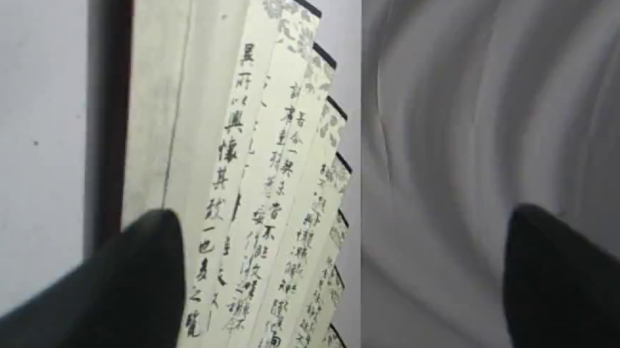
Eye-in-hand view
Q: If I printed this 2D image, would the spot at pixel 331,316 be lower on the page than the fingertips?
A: yes
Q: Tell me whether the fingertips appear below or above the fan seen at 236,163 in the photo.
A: below
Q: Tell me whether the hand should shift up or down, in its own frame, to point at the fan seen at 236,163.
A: down
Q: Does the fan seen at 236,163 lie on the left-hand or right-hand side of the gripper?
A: left
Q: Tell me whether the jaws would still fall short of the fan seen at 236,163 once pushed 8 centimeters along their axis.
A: yes
